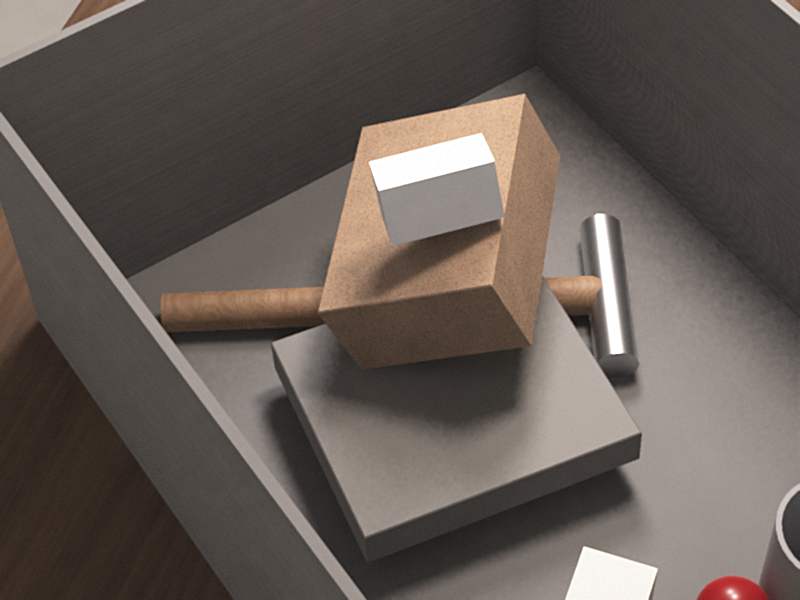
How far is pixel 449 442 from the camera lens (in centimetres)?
101.8

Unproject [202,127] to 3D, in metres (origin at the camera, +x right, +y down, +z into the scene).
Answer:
(-0.122, -0.107, 1.103)

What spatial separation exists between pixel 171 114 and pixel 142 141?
0.079 feet

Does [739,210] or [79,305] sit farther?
[739,210]

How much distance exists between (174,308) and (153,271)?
5.9 cm

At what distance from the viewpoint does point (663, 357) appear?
1.11 metres

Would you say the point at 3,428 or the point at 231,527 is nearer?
the point at 231,527

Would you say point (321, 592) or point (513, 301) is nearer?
point (321, 592)

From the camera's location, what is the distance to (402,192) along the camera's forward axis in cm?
96.6

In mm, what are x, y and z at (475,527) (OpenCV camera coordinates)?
(44, 132, 1037)

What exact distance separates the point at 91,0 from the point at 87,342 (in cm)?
39.1

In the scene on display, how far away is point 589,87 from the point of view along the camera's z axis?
3.982 feet

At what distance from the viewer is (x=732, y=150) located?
3.593 feet

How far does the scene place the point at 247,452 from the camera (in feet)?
2.68

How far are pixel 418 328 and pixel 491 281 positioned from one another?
63 mm

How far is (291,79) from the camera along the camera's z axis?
1.12 m

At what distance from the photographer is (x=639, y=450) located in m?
1.03

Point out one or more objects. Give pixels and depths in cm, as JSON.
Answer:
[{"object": "block", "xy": [437, 189], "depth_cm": 96.9}]
